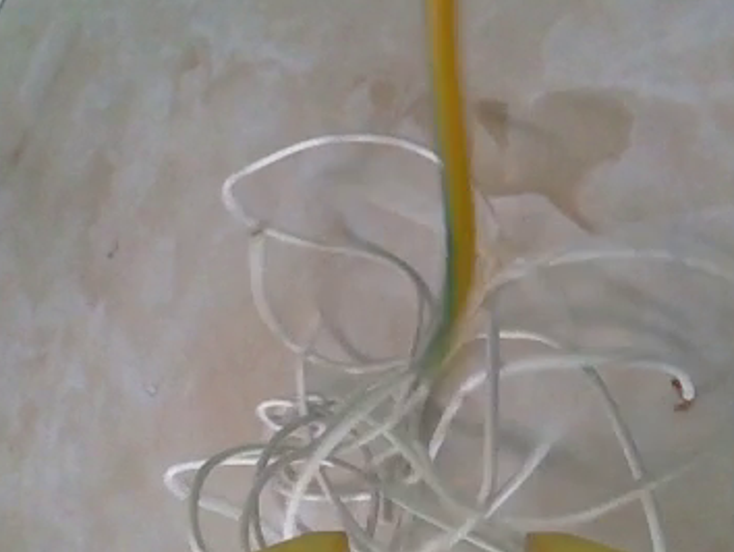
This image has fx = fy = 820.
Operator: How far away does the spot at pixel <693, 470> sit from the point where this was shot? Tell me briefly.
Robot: The depth is 125mm.
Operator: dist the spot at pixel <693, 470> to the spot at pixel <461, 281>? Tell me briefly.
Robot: I'd say 61mm.
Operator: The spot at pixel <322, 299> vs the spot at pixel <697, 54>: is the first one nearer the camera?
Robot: no
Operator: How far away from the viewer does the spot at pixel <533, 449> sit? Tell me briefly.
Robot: 145mm.
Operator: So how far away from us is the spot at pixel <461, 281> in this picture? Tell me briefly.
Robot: Approximately 168mm.
